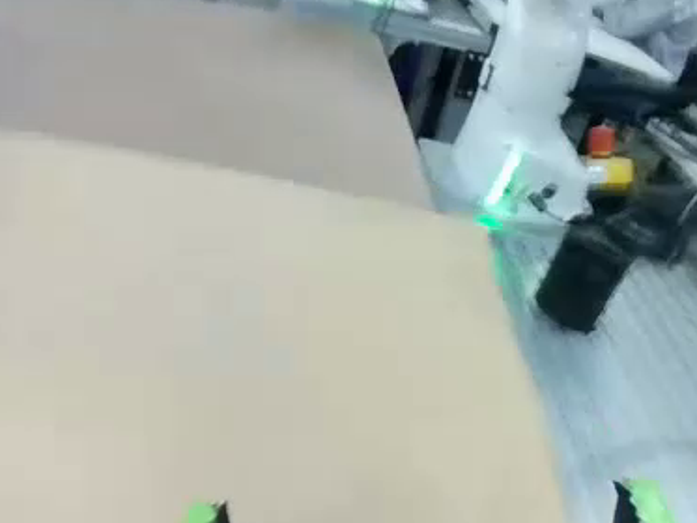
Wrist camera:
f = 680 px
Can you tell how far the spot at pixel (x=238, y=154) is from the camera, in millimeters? About 518 millimeters
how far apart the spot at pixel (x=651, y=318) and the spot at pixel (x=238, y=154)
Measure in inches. About 20.7 inches
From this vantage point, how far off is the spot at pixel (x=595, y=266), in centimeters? About 66.4 centimeters
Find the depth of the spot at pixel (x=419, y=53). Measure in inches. About 84.0 inches
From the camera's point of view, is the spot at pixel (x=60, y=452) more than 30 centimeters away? No
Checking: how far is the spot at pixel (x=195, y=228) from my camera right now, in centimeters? About 26.0 centimeters
